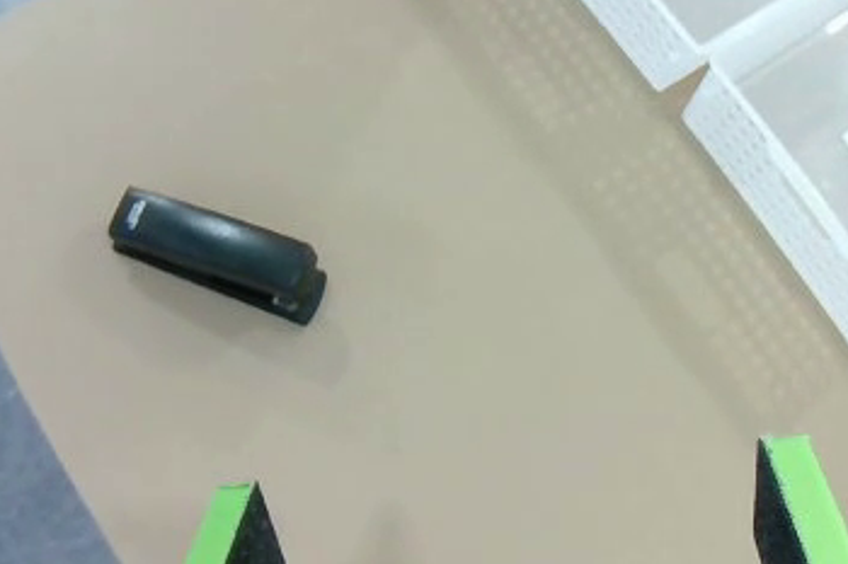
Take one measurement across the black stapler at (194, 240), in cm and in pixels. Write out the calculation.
Physical size: about 11.9 cm
Endpoints: (118, 210), (323, 291)
Size in the image = sqrt((323 - 118)^2 + (291 - 210)^2) = 220 px
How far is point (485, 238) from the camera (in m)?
0.52
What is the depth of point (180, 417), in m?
0.46
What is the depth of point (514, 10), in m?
0.57
